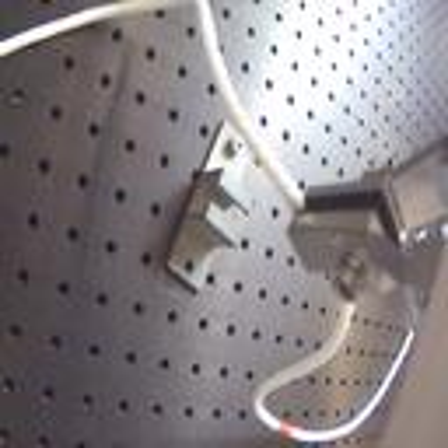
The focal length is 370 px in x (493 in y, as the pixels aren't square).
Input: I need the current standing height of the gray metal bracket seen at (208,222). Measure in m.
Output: 0.029
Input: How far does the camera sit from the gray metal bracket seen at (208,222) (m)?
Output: 0.224
